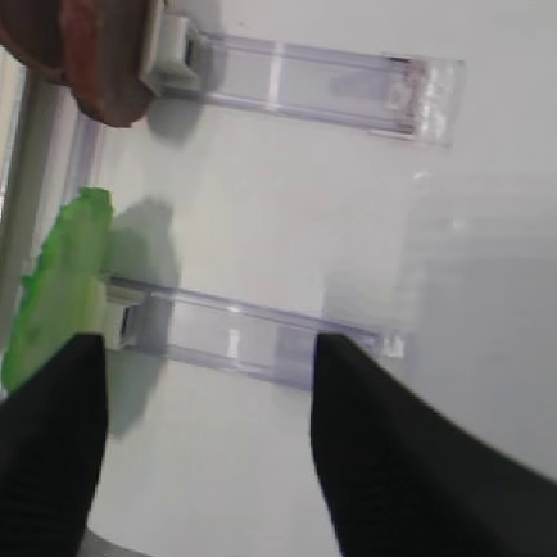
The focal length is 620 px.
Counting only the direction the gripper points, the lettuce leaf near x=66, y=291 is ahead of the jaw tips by 110 mm.
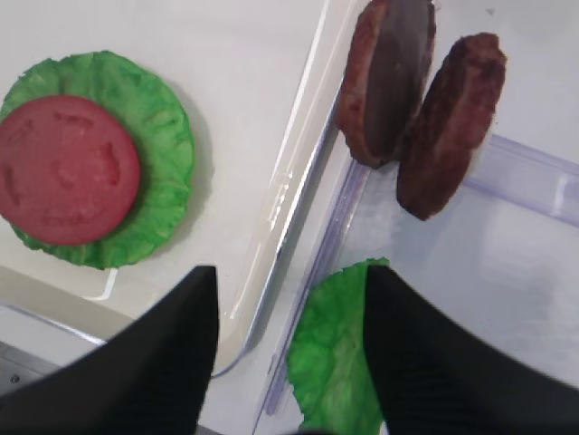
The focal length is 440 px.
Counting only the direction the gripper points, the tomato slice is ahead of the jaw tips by 129 mm.
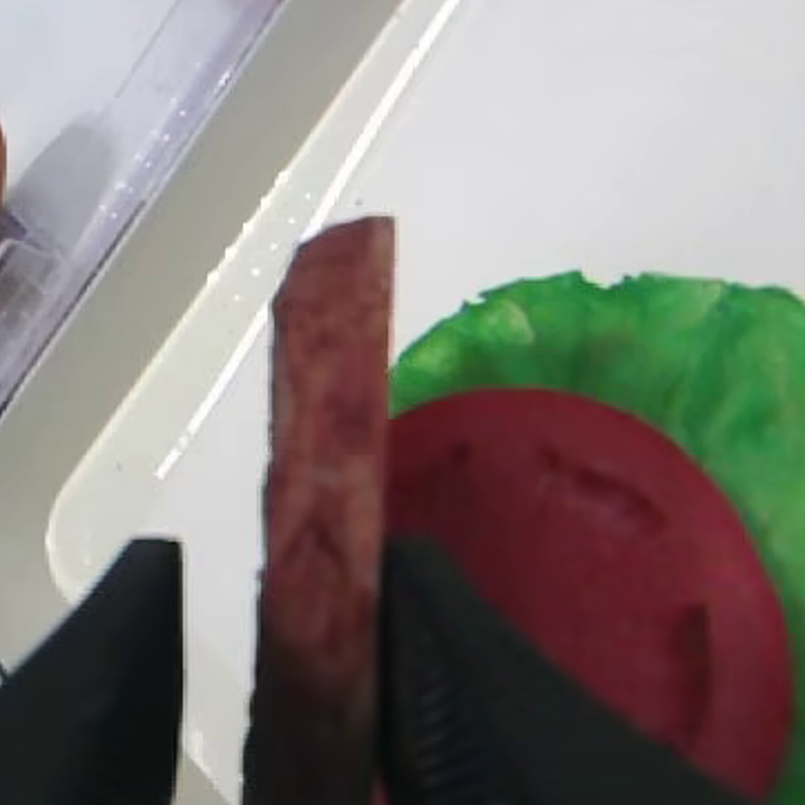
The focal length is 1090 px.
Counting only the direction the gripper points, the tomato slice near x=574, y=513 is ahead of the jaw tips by 49 mm.
